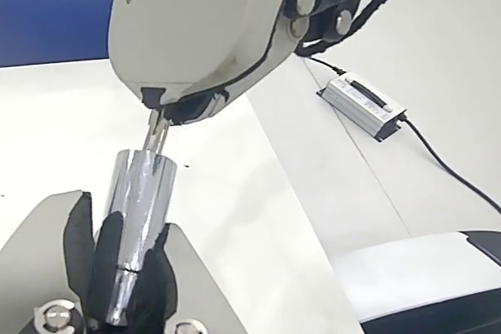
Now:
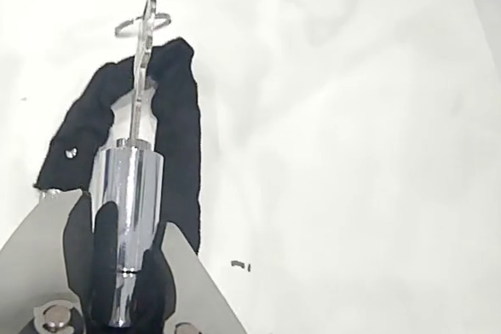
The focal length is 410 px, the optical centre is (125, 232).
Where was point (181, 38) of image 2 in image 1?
hidden
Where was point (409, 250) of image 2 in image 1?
out of view
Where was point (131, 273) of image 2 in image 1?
moved
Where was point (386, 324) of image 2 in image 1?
out of view
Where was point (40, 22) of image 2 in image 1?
hidden
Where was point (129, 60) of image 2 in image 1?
hidden
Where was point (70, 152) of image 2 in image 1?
out of view
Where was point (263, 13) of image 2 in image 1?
hidden
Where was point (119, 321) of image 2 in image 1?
moved
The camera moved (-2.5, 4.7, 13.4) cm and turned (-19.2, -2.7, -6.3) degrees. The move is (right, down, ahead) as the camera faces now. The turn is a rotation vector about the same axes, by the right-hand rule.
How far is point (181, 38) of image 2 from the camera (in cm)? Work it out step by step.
Match in image 1: hidden, so can't triangulate
Depth ≈ 26.8 cm
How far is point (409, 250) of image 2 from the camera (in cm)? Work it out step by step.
Match in image 1: out of view, so can't triangulate
Depth ≈ 24.5 cm
